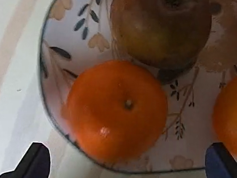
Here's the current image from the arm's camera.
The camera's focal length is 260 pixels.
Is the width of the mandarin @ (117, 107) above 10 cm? Nope
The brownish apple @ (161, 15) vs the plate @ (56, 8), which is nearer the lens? The brownish apple
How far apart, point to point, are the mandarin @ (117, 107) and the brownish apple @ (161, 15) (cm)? 5.5 cm
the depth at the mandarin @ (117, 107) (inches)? 5.6 in
